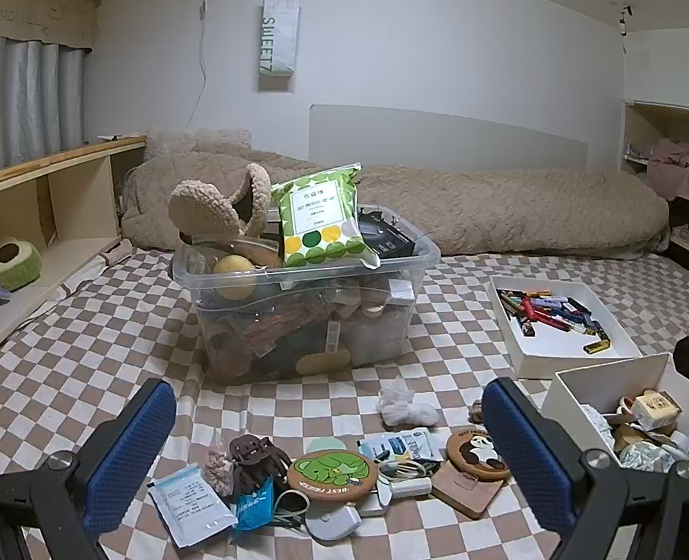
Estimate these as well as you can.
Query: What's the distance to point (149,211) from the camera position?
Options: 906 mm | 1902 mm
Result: 906 mm
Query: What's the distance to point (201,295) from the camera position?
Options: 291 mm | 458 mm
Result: 458 mm
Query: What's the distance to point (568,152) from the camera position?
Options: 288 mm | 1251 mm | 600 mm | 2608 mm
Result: 1251 mm
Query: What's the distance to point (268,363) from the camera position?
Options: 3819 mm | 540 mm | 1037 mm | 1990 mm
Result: 540 mm
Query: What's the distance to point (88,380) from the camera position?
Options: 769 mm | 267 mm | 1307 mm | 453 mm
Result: 453 mm
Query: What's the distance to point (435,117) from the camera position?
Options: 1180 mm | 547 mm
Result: 1180 mm
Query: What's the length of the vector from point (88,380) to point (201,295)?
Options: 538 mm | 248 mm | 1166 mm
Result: 248 mm
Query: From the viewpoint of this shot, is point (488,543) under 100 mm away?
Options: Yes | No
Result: No
